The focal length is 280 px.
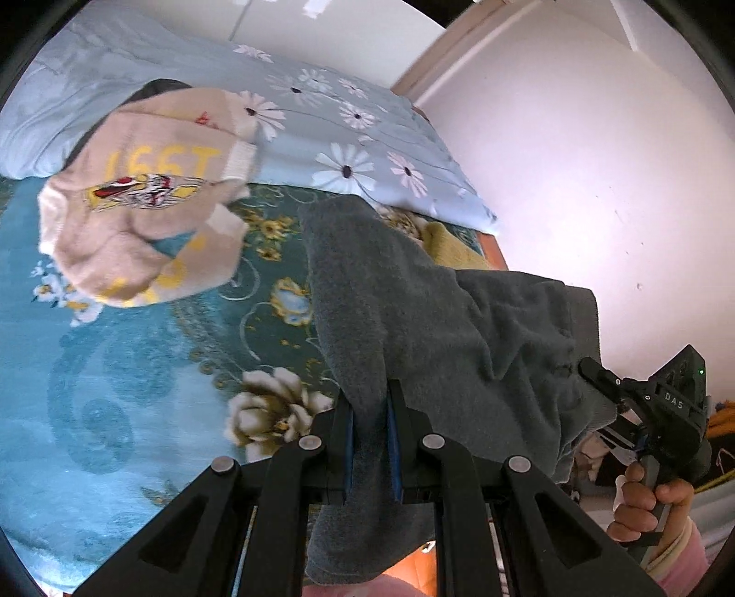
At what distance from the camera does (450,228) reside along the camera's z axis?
29.96 inches

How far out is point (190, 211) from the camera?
0.36 m

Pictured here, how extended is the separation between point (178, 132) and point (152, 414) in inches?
16.24

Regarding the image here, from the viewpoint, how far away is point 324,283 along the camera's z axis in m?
0.13

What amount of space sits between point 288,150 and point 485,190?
1.46 metres

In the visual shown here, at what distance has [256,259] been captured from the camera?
16.14 inches

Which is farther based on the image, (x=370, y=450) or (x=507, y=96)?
(x=507, y=96)

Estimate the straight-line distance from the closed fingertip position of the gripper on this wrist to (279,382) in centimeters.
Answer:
26.5

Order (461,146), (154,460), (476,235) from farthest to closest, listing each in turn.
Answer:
(461,146) > (476,235) > (154,460)

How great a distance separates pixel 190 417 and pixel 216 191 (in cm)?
34.7

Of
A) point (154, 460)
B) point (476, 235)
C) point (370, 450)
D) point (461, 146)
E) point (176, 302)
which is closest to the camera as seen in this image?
point (370, 450)

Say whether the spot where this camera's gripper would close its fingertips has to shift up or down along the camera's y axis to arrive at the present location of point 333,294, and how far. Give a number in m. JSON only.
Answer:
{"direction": "up", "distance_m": 0.044}

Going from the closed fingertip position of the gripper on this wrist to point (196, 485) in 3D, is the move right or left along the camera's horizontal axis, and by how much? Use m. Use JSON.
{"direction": "left", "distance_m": 0.044}

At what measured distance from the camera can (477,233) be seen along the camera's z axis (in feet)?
2.81

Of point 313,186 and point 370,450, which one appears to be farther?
point 313,186

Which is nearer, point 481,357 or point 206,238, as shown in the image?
point 481,357

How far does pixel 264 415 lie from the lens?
0.33m

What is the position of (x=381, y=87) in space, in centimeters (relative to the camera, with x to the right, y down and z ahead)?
(7.9, -113.5, 107.6)

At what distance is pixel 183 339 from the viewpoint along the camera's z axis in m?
0.31

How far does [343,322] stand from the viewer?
4.75 inches

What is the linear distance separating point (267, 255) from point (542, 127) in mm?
1770

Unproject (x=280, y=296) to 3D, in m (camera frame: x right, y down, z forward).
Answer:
(-0.128, -0.025, 0.409)

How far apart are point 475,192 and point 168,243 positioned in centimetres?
92.6

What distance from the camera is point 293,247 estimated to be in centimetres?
45.4

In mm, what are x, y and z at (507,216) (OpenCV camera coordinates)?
(814, -560, 1413)

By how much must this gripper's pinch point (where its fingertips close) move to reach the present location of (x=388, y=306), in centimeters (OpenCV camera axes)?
(1.1, -3.8, 0.2)

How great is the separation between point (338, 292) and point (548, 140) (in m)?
1.80
